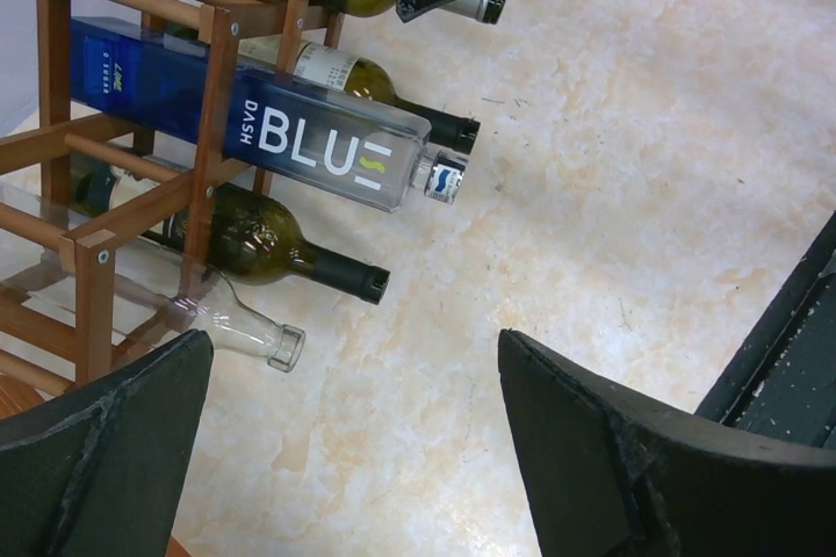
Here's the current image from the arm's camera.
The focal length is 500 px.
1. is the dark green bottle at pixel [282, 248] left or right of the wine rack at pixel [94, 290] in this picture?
right
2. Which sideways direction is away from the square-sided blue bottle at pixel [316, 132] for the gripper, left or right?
right
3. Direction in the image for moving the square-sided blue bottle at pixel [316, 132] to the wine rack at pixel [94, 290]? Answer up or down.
down
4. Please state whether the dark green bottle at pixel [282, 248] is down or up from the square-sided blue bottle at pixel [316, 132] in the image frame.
down
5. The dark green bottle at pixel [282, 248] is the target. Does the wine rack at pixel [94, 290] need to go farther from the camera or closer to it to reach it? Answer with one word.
farther
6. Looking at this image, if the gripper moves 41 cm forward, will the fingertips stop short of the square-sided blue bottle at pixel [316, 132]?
no
